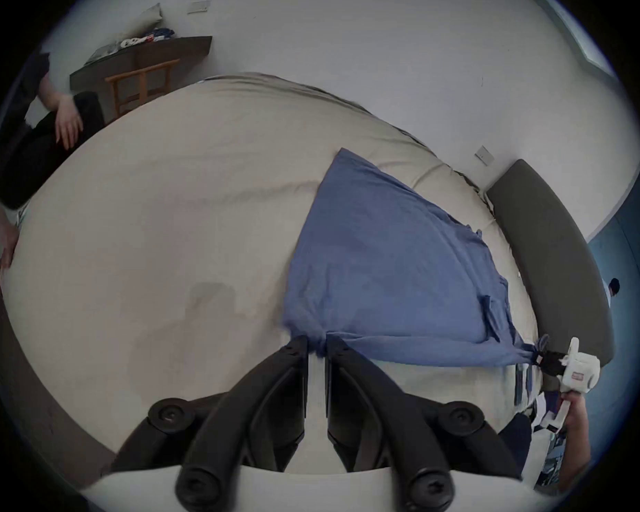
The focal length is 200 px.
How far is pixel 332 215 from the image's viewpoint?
0.307 m

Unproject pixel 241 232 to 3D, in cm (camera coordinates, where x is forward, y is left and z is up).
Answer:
(24.7, 10.6, 3.2)

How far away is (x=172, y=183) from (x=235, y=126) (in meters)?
0.248

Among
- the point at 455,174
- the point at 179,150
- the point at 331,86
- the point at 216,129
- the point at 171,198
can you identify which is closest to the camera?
the point at 171,198

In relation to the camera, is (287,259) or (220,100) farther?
(220,100)

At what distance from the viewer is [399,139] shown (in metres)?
0.837

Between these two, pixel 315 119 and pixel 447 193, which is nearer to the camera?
pixel 315 119

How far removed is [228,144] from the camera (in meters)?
0.337

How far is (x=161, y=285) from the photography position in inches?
6.90

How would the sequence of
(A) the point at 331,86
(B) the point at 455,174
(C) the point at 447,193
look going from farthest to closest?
(B) the point at 455,174 > (A) the point at 331,86 > (C) the point at 447,193

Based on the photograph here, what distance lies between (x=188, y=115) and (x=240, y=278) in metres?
0.510

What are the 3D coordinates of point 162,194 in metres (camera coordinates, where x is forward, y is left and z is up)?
(0.228, 0.243, 0.094)

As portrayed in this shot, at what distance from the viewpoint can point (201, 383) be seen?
14.5 cm

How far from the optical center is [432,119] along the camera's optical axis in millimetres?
900

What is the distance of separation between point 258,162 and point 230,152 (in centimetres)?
6.5

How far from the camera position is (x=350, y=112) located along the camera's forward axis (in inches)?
31.59

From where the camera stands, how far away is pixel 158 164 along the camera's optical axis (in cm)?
25.1

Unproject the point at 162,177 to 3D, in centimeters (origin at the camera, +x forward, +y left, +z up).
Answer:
(24.1, 26.6, 13.2)

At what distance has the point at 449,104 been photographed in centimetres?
78.4

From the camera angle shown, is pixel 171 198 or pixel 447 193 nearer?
pixel 171 198

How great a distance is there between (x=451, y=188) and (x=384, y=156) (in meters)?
0.467

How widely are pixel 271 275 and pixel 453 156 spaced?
1.496 metres

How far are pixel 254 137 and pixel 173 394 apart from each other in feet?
1.591
